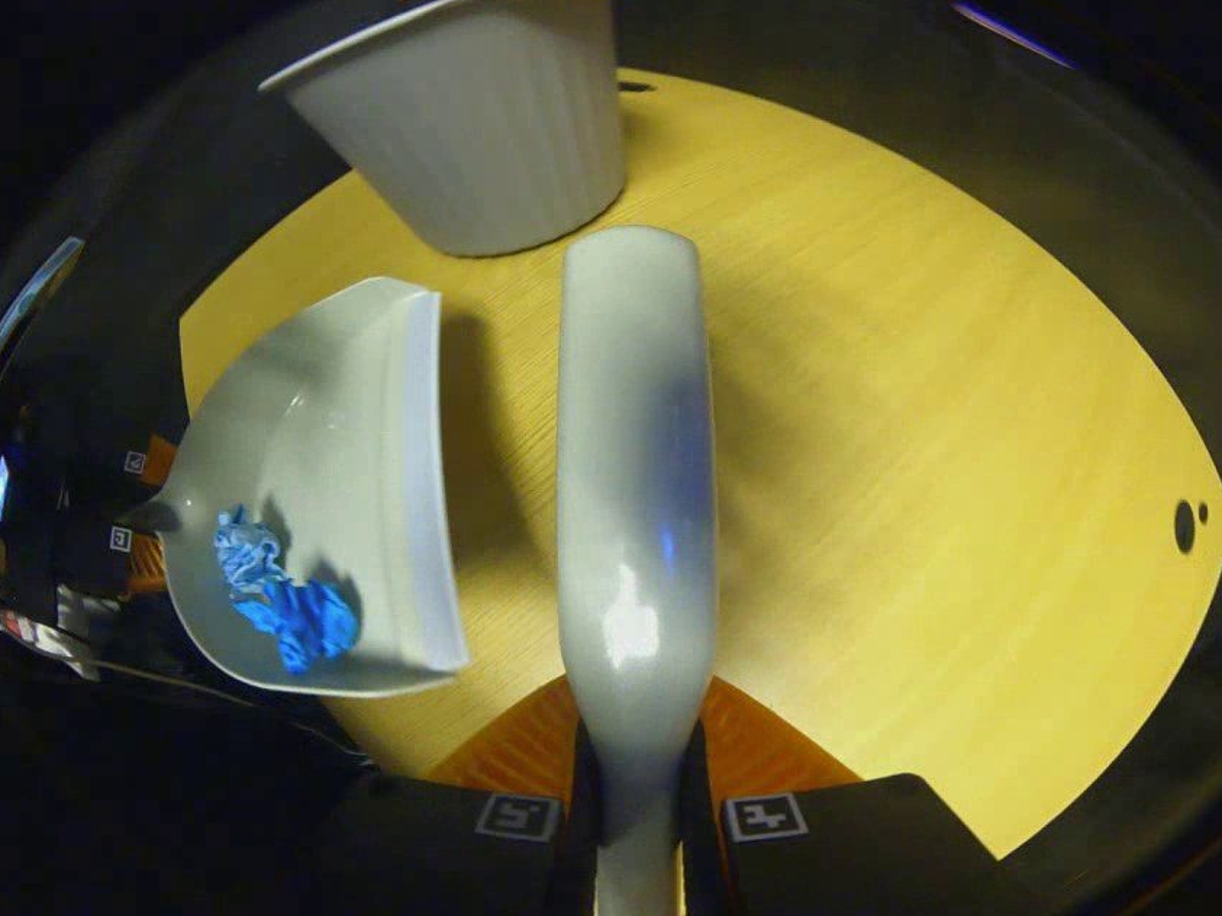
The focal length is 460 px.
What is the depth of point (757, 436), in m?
0.229
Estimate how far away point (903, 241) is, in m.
0.231
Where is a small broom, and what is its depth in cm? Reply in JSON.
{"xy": [631, 457], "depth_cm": 9.4}
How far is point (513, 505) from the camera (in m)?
0.236
